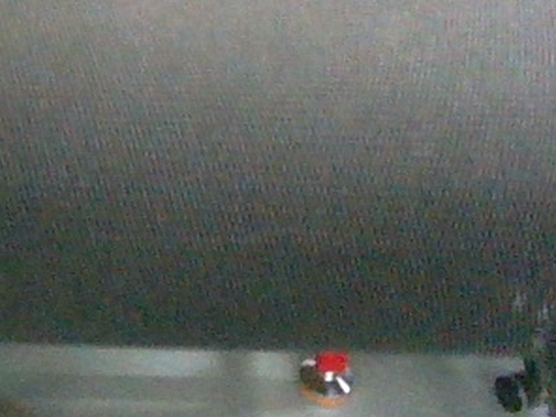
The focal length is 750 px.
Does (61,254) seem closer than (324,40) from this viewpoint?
Yes

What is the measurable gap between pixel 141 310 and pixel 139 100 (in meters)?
0.054

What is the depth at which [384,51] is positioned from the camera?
221mm

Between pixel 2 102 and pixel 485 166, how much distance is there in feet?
0.402

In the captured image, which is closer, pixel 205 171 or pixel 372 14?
pixel 205 171

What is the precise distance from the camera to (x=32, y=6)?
0.712ft

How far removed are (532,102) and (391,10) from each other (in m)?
0.058

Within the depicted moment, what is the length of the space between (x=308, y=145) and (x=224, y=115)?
0.074 ft

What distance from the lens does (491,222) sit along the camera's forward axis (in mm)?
194

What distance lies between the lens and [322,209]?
0.619 feet

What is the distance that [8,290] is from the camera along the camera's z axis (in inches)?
7.15

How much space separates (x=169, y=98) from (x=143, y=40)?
0.027 meters

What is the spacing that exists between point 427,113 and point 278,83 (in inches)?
1.55

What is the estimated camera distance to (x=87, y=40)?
204mm

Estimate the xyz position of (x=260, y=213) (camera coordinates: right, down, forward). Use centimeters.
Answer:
(-0.5, 0.1, 18.7)

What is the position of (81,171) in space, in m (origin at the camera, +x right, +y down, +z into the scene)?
(-0.048, -0.009, 0.178)

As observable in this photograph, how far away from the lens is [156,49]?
20.6cm

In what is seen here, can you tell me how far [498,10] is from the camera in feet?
0.831

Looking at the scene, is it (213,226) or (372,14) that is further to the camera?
(372,14)

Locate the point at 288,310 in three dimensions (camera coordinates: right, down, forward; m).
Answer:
(0.002, 0.026, 0.195)

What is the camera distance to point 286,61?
0.212 m
